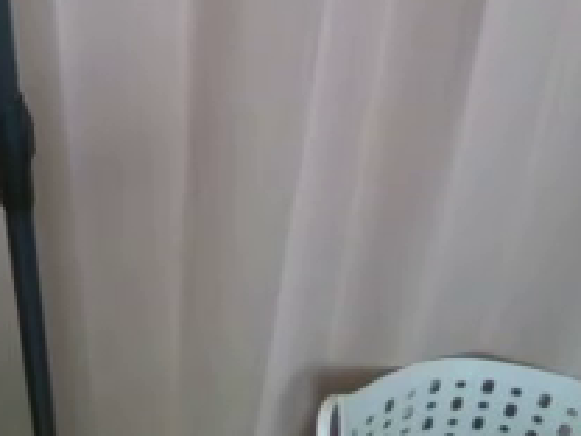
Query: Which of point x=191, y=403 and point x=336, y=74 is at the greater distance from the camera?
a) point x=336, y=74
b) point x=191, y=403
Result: b
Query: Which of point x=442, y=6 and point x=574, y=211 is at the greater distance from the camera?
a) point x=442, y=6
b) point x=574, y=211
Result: b
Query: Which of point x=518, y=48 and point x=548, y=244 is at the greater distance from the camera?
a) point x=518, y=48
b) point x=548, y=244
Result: b
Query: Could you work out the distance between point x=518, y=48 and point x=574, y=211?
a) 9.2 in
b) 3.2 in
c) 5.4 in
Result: a
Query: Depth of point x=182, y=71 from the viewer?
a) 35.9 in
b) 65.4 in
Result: a
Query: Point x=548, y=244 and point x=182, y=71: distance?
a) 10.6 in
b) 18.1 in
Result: b
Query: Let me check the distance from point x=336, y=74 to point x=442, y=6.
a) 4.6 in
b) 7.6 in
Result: a
